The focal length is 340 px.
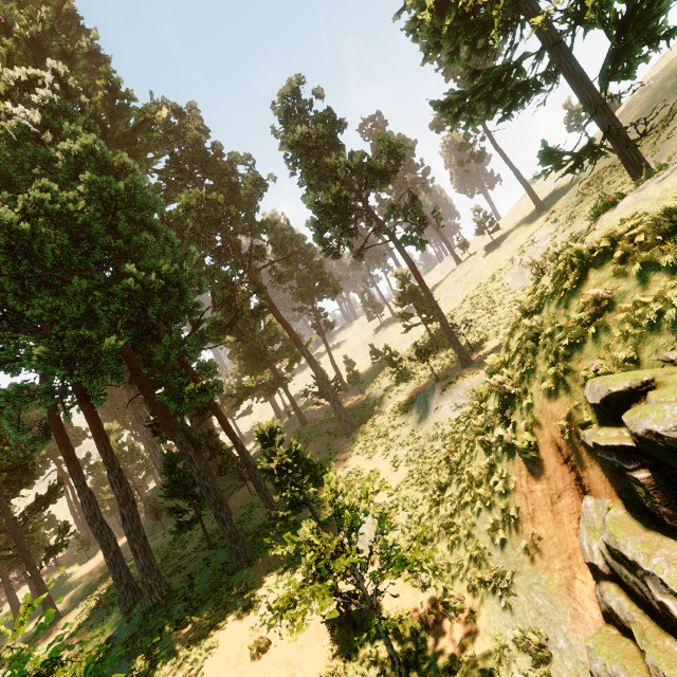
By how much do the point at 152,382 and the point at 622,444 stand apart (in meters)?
25.4

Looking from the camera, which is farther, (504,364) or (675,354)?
(504,364)

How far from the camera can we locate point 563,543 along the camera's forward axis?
7.30 metres

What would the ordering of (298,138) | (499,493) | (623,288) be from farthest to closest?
(298,138), (499,493), (623,288)

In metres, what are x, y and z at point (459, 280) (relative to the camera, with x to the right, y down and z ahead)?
(15.82, -7.53, 44.22)

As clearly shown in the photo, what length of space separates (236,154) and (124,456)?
39.9 meters

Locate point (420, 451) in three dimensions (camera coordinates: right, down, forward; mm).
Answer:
(4378, 6017, 18078)

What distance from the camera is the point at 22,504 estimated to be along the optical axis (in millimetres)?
69250

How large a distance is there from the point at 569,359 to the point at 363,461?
17.6 m

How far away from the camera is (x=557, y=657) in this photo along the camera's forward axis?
22.3 feet

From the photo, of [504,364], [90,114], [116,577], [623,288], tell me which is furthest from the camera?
[90,114]

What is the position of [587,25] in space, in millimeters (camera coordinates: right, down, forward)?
(11286, -14162, 15336)

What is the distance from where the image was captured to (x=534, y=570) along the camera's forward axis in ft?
25.4

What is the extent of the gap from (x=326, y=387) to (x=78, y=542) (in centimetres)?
3726

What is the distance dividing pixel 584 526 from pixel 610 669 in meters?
2.09

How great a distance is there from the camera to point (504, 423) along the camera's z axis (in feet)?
30.3

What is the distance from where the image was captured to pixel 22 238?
15.3 metres

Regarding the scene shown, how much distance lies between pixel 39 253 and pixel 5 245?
1.14 metres

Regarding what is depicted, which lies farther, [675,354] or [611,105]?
[611,105]

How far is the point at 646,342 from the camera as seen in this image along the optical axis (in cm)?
577

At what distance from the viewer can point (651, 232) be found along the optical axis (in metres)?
5.83

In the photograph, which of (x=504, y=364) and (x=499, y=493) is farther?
(x=504, y=364)

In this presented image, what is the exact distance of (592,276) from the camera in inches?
268
